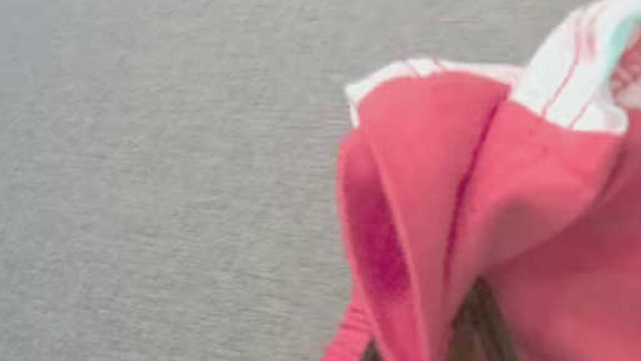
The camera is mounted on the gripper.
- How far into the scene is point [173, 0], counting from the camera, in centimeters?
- about 29.7 cm
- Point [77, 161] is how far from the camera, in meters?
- about 0.265 m
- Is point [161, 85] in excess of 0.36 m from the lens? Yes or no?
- no
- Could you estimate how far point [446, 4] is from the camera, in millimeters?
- about 218 mm
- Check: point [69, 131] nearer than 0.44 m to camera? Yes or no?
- yes
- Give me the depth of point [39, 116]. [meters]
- about 0.294 m
